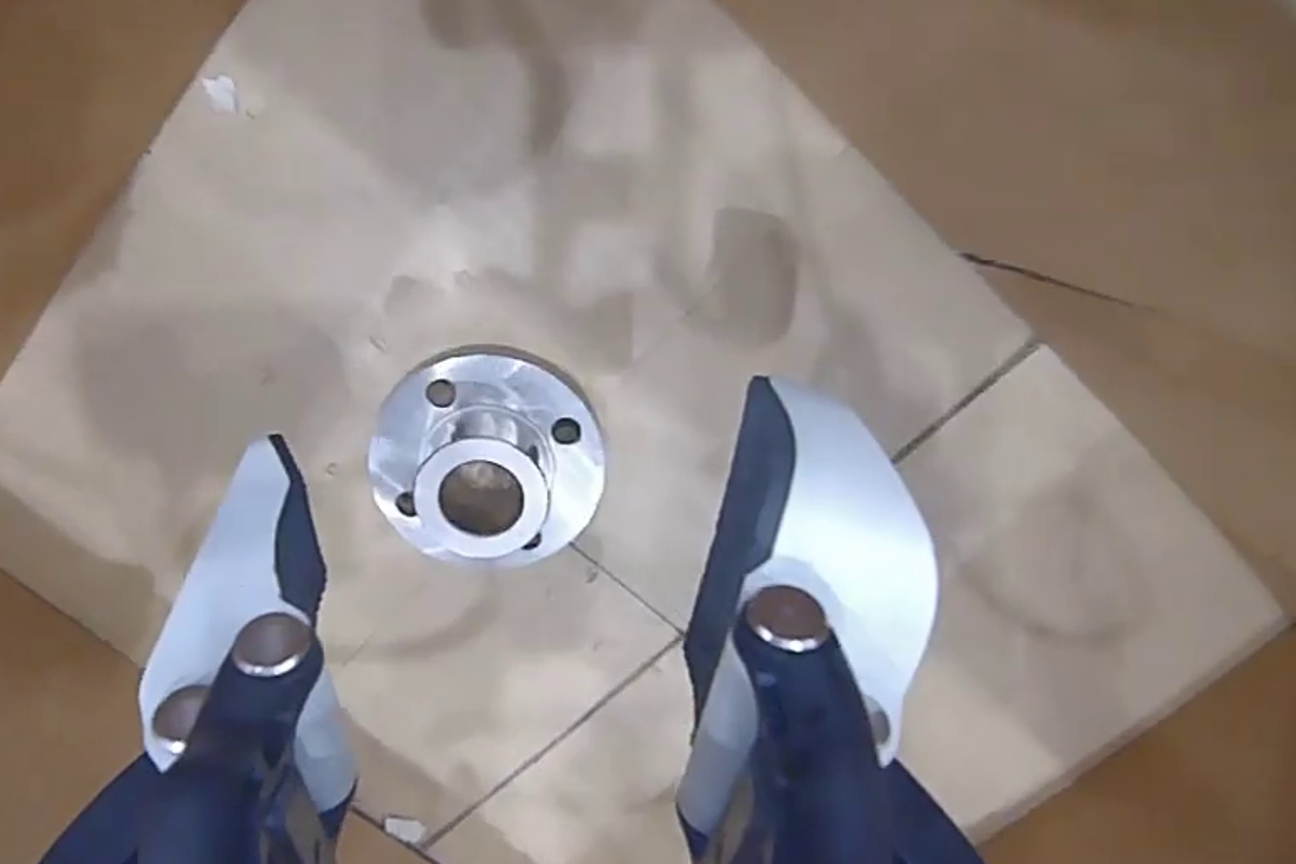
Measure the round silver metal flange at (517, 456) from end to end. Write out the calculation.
True size: about 5.6 cm
Endpoints: (370, 456), (603, 456)
Size in the image = 603 - 370 = 233 px
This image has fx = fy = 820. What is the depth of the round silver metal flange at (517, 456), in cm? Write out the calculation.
Distance from the camera = focal length * true size / size in the image = 820 * 5.6 / 233 = 19.7 cm
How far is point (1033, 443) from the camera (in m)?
0.20
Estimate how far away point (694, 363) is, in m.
0.20
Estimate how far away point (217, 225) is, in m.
0.19
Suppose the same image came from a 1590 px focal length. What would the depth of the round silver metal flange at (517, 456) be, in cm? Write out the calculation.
Distance from the camera = focal length * true size / size in the image = 1590 * 5.6 / 233 = 38.2 cm
